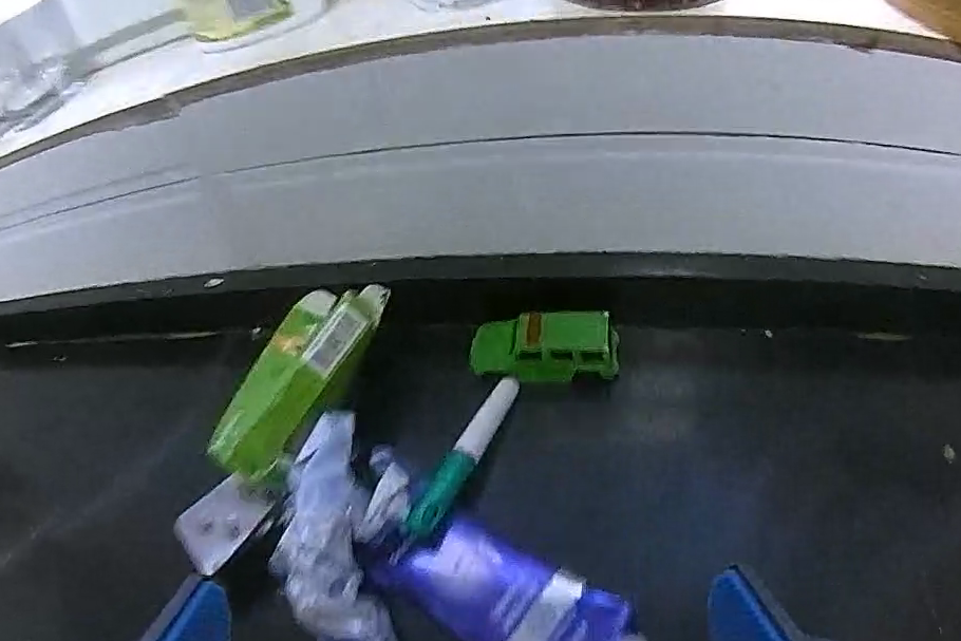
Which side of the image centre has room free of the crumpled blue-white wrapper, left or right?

right

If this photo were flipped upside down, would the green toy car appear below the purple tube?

yes

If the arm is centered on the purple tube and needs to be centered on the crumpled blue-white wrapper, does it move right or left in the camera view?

left

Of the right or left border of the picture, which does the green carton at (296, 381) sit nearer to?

left

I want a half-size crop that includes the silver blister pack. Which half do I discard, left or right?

right

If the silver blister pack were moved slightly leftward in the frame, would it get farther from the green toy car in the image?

yes

